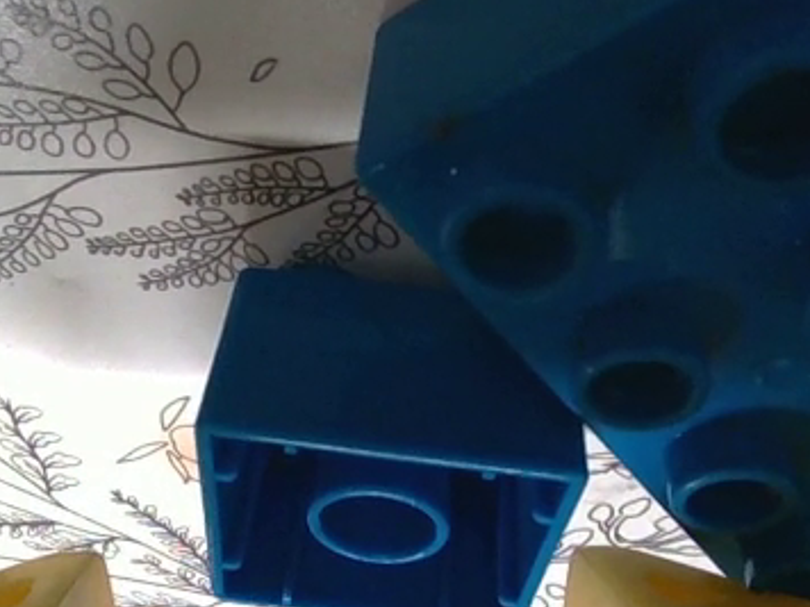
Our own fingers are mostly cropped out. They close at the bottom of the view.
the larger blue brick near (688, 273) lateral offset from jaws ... 22 millimetres right
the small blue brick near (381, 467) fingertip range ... 22 millimetres
